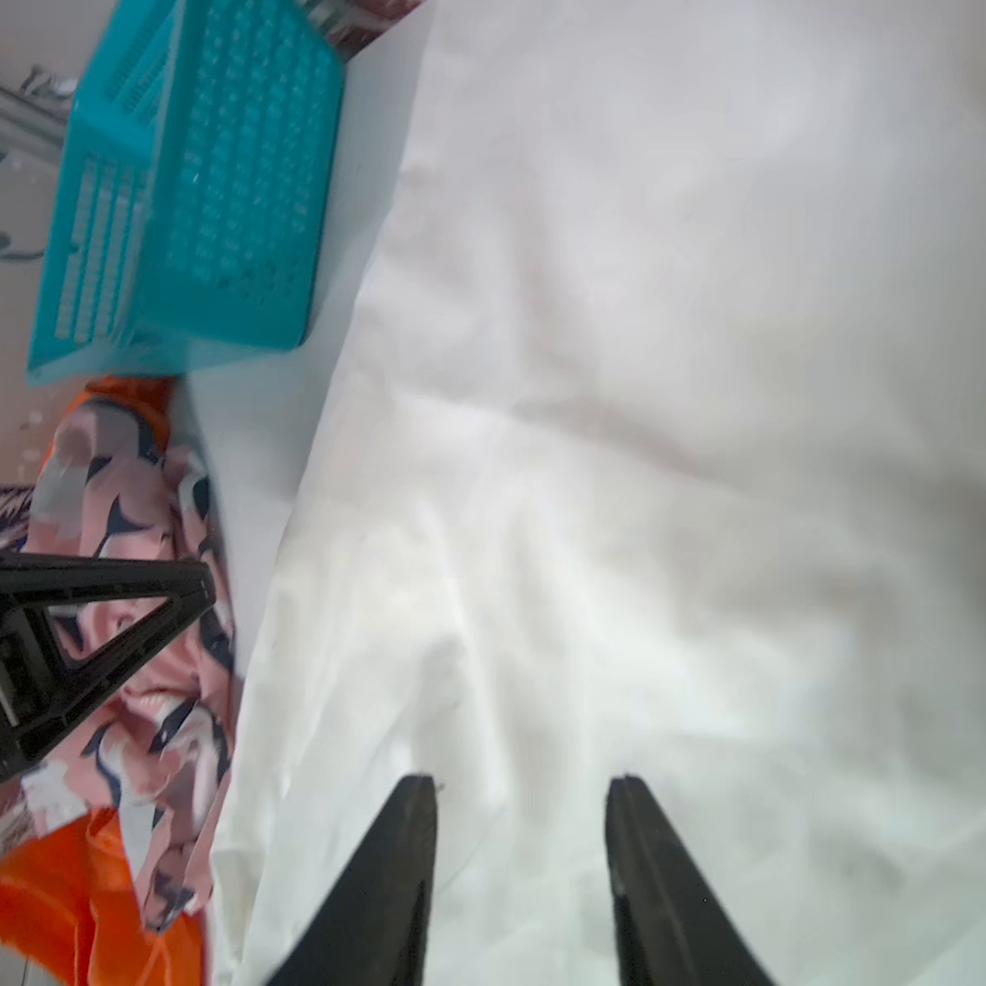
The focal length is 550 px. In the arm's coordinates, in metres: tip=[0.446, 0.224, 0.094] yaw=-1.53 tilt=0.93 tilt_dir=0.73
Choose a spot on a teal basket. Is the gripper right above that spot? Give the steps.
Teal basket: at (195, 190)
Spot straight below the gripper: (716, 726)
Offset right in the image ≈ -0.238 m
Offset up in the image ≈ 0.237 m
Image right, in the arm's axes = (cos(yaw), sin(yaw)) = (cos(-1.53), sin(-1.53)) = (0.041, -0.999)
Image up, in the arm's axes = (-sin(yaw), cos(yaw)) = (0.999, 0.041)
Move = offset right × image right + offset up × image up = -0.238 × (0.041, -0.999) + 0.237 × (0.999, 0.041) = (0.227, 0.247) m
Goal = tip + move = (0.446, 0.224) + (0.227, 0.247) = (0.673, 0.471) m
Distance to move = √(0.227² + 0.247²) = 0.335 m
Lined up (within 0.02 m)? 0.335 ≥ 0.02, so no
